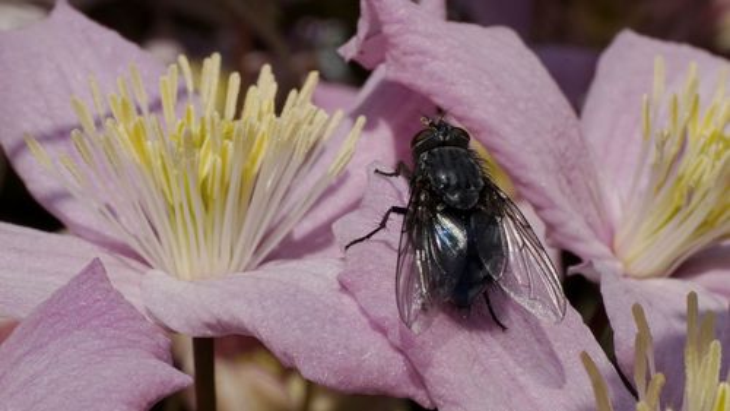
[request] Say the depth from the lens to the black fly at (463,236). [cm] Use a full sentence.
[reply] The distance from the camera to the black fly at (463,236) is 12.4 centimetres.
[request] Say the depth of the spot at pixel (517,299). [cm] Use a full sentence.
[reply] The distance from the camera to the spot at pixel (517,299) is 12.4 centimetres.
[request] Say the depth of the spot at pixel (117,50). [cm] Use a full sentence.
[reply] The distance from the camera to the spot at pixel (117,50) is 14.9 centimetres.
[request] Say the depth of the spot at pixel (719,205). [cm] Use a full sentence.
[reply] The distance from the camera to the spot at pixel (719,205) is 14.2 centimetres.
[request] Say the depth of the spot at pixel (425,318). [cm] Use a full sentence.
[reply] The distance from the camera to the spot at pixel (425,318) is 12.1 centimetres.
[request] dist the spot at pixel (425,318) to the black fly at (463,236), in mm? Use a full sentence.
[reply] Between the spot at pixel (425,318) and the black fly at (463,236), the distance is 6 millimetres.
